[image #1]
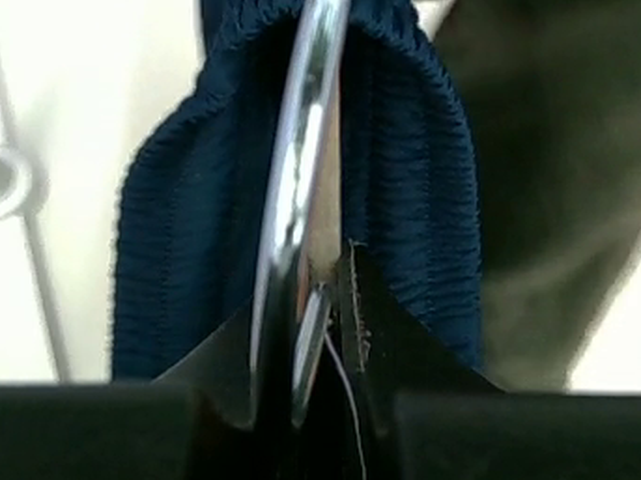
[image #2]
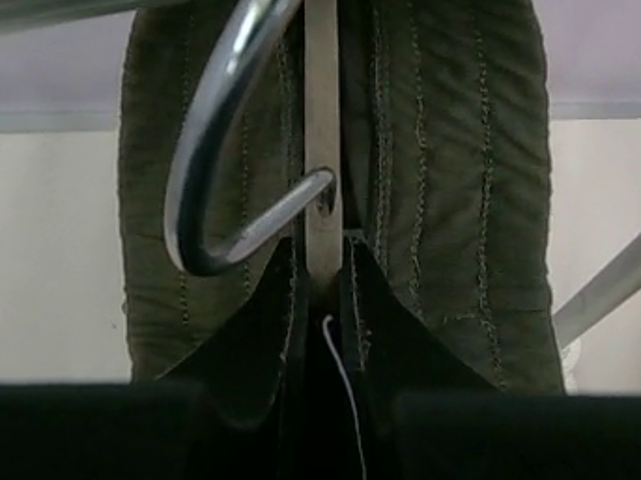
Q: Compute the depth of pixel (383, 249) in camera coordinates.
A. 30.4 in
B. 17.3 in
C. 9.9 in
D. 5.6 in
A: D.
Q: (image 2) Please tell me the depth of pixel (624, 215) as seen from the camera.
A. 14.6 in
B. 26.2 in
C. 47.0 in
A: B.
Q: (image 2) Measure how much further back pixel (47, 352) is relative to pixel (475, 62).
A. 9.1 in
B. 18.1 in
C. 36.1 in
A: B.
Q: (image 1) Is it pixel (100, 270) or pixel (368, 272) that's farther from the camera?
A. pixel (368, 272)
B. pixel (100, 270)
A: B.
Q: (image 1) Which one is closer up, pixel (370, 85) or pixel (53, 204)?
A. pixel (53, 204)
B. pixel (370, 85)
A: B.
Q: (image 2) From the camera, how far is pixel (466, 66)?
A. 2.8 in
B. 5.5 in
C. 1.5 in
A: B.
